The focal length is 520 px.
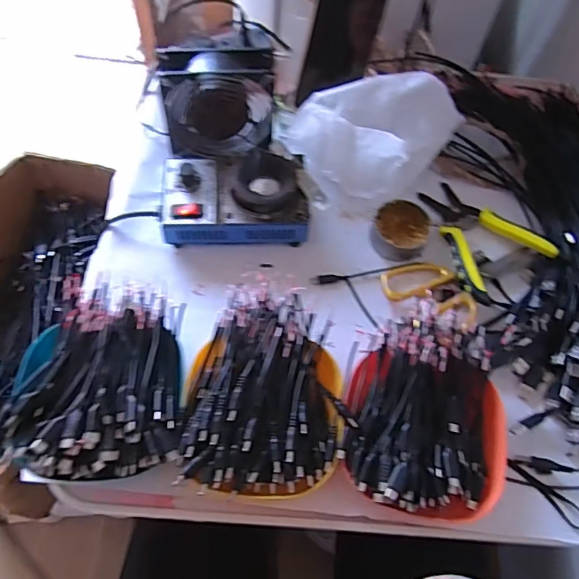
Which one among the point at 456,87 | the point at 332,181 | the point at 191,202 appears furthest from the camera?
the point at 456,87

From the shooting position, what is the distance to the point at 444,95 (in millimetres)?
543

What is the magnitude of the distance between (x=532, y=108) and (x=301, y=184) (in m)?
0.338

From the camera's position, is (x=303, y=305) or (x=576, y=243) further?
(x=576, y=243)

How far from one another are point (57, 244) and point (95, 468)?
1.527 feet

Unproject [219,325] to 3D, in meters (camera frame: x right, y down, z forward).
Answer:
(-0.063, 0.032, 0.467)

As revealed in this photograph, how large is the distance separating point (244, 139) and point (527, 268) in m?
0.339

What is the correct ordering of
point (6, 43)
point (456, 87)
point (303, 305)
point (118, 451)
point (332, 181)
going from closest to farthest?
point (118, 451), point (303, 305), point (332, 181), point (456, 87), point (6, 43)

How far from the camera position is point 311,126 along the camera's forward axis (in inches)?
22.97

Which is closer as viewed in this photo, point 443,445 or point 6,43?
point 443,445

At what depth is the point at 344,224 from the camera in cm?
57.4

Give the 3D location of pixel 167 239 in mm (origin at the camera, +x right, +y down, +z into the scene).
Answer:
(-125, -51, 528)

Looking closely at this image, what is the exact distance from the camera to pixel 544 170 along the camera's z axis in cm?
59.2

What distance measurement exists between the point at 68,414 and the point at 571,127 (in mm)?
640

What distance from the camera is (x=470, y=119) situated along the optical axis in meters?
0.607

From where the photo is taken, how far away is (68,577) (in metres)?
0.834

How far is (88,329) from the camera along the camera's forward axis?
0.448 m

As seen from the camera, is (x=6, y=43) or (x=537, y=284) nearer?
(x=537, y=284)

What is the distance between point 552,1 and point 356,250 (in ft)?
2.011

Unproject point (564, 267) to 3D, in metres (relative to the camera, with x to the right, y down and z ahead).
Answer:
(0.283, -0.022, 0.532)

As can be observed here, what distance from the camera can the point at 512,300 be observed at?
0.531m

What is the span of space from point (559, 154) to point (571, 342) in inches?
9.66

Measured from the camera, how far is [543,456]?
1.505ft
